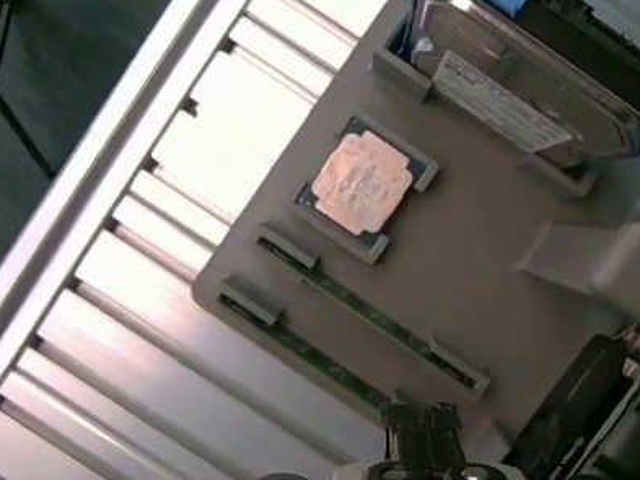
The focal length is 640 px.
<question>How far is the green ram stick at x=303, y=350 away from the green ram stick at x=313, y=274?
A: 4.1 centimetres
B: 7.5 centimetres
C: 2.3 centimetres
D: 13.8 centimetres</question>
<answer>A</answer>
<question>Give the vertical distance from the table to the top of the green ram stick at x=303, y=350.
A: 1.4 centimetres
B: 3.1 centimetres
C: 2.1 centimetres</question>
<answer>B</answer>
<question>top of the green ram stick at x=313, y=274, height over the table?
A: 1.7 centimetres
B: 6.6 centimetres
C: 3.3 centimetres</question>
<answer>C</answer>
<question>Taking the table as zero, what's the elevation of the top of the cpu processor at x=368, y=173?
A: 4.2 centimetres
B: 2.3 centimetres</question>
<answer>B</answer>
